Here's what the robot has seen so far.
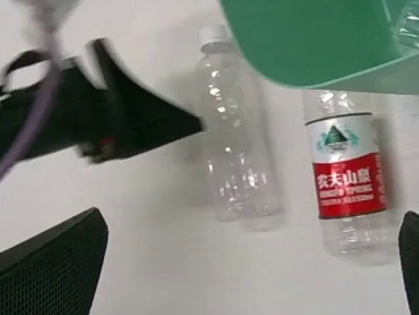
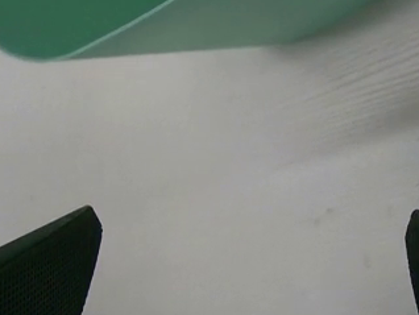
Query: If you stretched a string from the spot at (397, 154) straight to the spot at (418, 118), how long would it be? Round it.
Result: approx. 3 cm
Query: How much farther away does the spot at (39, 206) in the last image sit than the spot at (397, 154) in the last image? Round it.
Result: approx. 18 cm
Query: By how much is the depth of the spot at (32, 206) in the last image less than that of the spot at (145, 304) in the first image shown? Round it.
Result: 11 cm
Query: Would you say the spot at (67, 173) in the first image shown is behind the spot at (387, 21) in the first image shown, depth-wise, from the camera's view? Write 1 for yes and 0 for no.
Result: 1
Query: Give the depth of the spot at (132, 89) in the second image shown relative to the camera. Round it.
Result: approx. 50 cm
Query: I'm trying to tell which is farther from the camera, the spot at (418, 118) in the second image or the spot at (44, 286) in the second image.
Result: the spot at (418, 118) in the second image
